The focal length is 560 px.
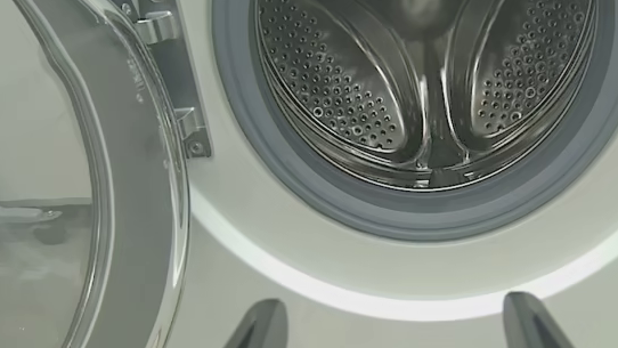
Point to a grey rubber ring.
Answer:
(234, 48)

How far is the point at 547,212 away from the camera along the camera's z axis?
0.486m

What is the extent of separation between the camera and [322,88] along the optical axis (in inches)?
29.45

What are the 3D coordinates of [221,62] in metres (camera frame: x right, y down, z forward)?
(-0.069, -0.088, 0.482)

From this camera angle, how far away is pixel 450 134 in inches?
31.20

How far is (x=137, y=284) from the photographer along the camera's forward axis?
343mm

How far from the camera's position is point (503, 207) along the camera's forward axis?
1.601ft

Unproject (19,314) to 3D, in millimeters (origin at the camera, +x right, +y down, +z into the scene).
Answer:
(-161, 80, 328)

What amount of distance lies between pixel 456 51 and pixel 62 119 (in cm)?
55.9

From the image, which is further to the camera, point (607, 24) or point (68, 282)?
point (607, 24)

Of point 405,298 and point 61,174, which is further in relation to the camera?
point 405,298

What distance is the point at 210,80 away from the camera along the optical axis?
0.492m

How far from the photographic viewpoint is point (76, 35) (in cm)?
31.1

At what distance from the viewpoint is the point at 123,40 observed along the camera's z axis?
12.05 inches

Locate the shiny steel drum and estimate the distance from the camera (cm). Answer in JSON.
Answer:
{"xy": [429, 37], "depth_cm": 76.4}

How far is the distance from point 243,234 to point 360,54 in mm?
342

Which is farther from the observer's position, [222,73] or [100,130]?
[222,73]

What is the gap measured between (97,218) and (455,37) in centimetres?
55.3
